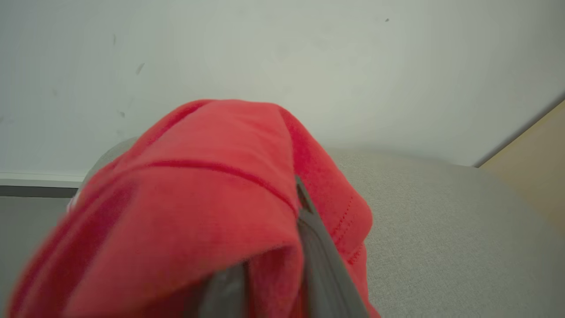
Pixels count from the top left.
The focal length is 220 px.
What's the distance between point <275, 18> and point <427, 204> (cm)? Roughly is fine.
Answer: 34
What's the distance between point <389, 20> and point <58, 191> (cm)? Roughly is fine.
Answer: 71
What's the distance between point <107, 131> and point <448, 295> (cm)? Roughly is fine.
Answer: 54
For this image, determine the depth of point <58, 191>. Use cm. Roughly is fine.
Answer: 43
